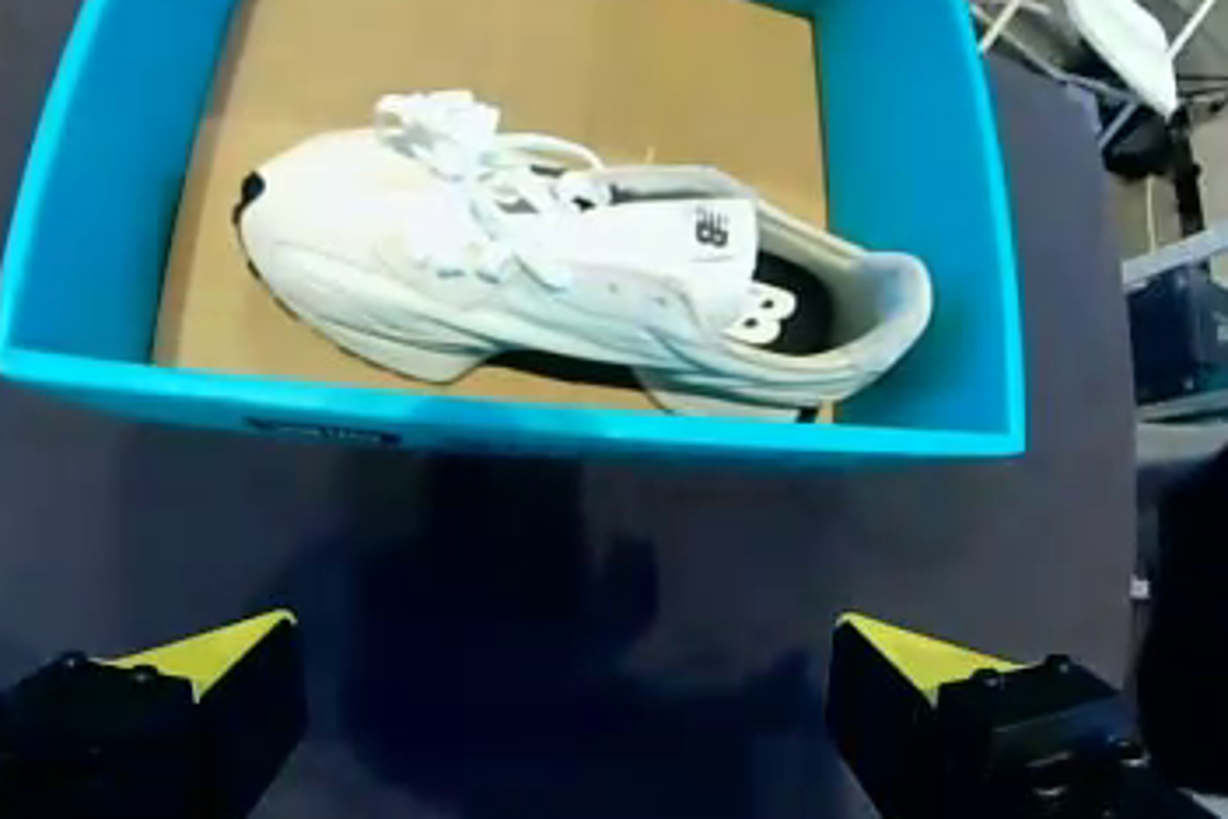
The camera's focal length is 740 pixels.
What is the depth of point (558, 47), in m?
0.39
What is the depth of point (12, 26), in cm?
31.9
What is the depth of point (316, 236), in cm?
27.7
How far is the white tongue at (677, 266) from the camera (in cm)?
26.1
